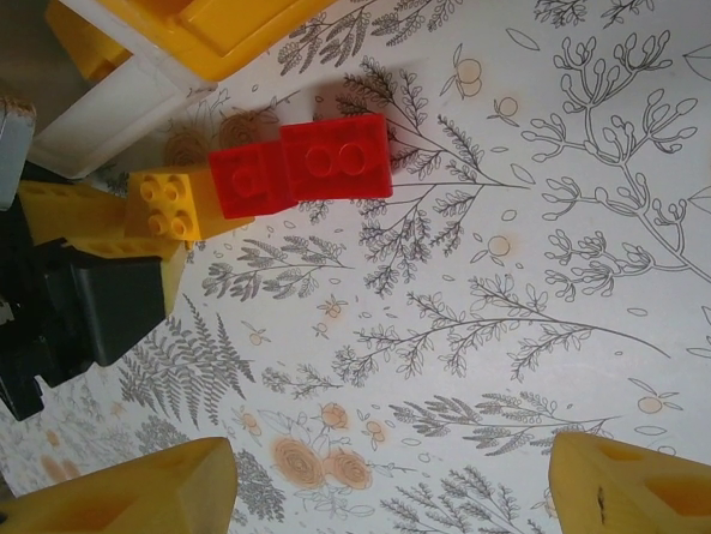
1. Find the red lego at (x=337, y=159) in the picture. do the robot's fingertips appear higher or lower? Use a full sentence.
In the picture, the robot's fingertips appear lower than the red lego at (x=337, y=159).
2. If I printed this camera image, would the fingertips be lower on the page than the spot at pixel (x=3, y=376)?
Yes.
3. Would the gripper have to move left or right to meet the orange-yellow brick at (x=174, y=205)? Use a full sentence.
To grasp the orange-yellow brick at (x=174, y=205), the jaws have to slide left.
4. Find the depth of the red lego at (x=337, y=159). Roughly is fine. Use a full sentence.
In this image, the depth of the red lego at (x=337, y=159) is roughly 19 cm.
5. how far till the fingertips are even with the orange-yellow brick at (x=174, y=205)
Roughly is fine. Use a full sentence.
In the gripper's forward direction, the gap from the tips to the orange-yellow brick at (x=174, y=205) measures 14 cm.
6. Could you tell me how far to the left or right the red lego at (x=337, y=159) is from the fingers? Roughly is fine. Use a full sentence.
The left-right offset of the red lego at (x=337, y=159) with respect to the end effector is 2 cm left.
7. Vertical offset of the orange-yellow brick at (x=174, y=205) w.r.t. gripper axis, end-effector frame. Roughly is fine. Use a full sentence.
From the hand camera's perspective, the orange-yellow brick at (x=174, y=205) is offset from the gripper centerline by 1 cm up.
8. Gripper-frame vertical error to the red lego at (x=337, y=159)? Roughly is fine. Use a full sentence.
The up/down offset of the red lego at (x=337, y=159) from the tool axis, in the gripper's own frame, is 3 cm up.
